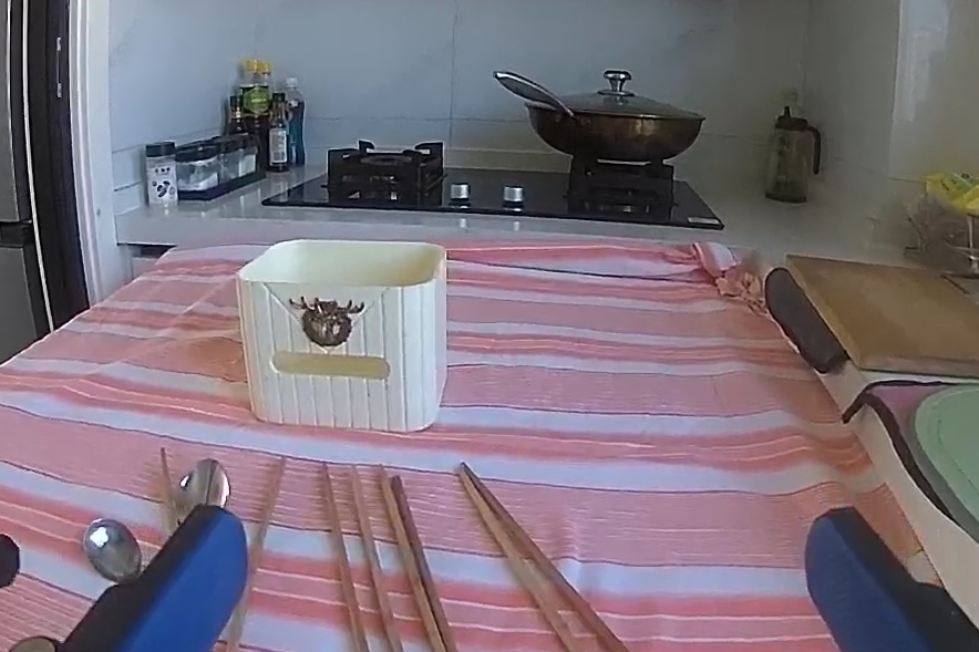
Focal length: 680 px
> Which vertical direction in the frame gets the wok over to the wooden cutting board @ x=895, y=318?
down
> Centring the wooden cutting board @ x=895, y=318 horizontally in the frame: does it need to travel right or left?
left
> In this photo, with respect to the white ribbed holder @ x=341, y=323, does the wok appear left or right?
right
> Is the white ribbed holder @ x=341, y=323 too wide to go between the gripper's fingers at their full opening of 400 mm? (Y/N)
N
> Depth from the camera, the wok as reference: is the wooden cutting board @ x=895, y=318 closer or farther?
closer
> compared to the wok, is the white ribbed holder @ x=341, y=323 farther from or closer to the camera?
closer
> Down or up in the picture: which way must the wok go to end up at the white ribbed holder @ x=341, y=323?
down
